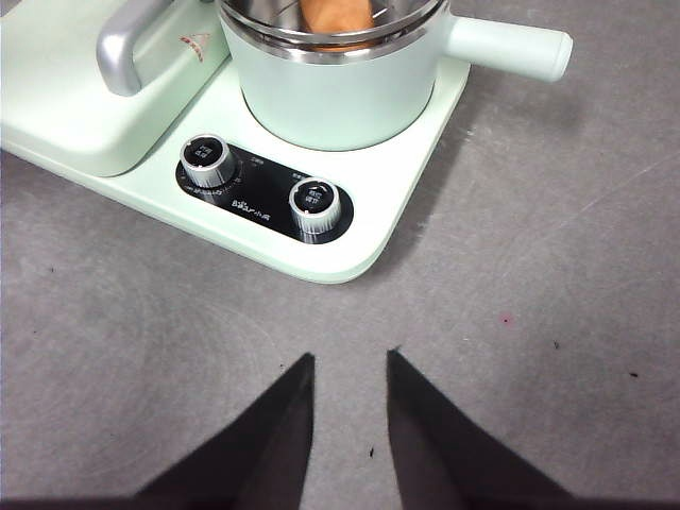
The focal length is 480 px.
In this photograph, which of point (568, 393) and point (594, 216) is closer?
point (568, 393)

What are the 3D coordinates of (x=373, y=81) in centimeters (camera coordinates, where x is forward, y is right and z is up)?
(30.1, 1.6, 10.8)

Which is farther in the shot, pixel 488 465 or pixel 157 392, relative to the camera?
pixel 157 392

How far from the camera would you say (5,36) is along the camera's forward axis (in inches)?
14.40

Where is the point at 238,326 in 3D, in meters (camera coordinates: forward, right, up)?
(0.349, -0.080, -0.053)

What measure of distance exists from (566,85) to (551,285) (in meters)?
0.21

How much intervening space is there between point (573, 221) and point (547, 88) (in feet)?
0.48

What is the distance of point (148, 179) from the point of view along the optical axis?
0.34 meters

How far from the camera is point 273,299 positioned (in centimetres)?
35.9

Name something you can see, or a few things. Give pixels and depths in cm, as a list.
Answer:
- potatoes [338, 16]: 31.0 cm

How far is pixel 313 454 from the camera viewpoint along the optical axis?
0.31 meters

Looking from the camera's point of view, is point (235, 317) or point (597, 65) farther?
point (597, 65)

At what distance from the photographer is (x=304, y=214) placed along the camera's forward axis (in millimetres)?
307

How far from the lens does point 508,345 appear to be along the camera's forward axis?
33.9cm

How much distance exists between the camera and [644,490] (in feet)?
0.97

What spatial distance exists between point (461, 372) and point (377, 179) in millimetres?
147

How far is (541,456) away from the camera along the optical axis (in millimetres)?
305

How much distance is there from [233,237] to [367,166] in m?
0.11
